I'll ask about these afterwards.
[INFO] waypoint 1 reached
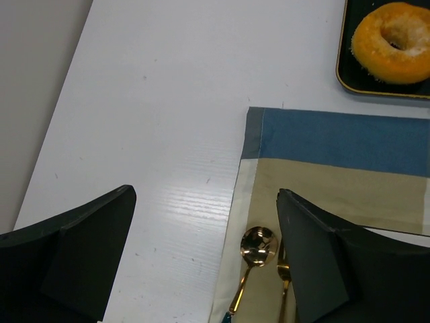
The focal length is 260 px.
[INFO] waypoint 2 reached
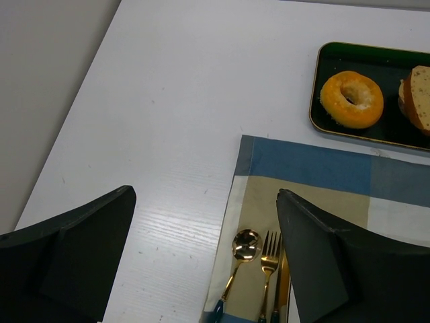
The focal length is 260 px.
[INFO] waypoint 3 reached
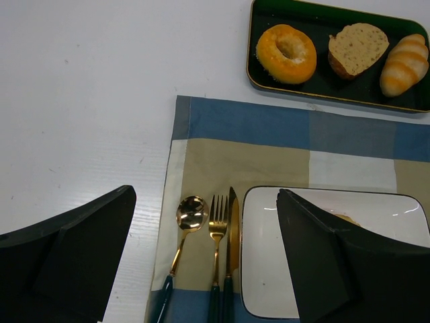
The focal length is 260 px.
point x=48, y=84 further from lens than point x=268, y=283 yes
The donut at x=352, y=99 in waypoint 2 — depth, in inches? The depth is 16.5 in.
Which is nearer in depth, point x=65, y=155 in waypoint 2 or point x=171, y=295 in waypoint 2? That would be point x=171, y=295 in waypoint 2.
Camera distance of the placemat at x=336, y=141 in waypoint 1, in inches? Roughly 11.8 in.
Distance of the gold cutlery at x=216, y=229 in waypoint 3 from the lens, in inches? The gold cutlery at x=216, y=229 in waypoint 3 sits about 13.5 in away.
